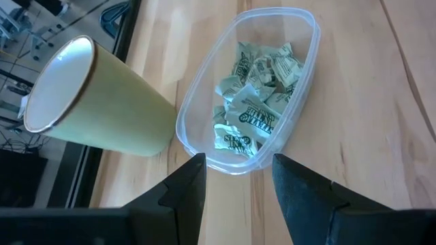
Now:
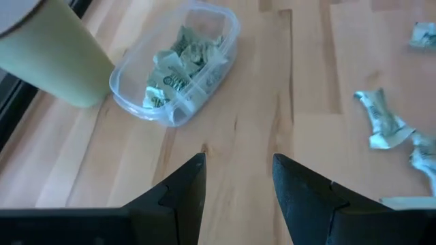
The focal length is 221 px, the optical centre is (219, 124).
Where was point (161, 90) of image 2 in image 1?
[234, 127]
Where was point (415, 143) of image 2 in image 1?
out of view
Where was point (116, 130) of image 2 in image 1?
hidden
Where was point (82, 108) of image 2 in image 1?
[149, 156]
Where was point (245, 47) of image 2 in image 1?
[323, 47]
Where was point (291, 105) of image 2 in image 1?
[425, 115]
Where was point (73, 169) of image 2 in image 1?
hidden
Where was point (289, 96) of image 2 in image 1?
[415, 103]
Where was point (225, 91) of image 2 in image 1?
[313, 111]
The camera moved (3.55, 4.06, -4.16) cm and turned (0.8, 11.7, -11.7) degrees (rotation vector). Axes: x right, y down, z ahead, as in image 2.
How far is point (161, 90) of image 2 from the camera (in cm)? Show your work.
Same point in image 1: (234, 127)
Lens distortion: small
With the camera's turn undone = (234, 127) rotated by (-0.8, -11.7, 11.7) degrees = (188, 128)
Shift in y = 128 - 90 = 38 px
Pixels from centre = 128 - 124 = 4 px
Depth = (focal length * move down - pixels from centre * move ahead) / shift = (221 * 4.06 - 4 * (-4.16)) / 38 = (897.26 - (-16.64)) / 38 = 913.9 / 38 = 24.1 cm
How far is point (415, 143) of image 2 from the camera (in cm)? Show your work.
Same point in image 1: out of view, so can't triangulate
Depth: about 16.5 cm
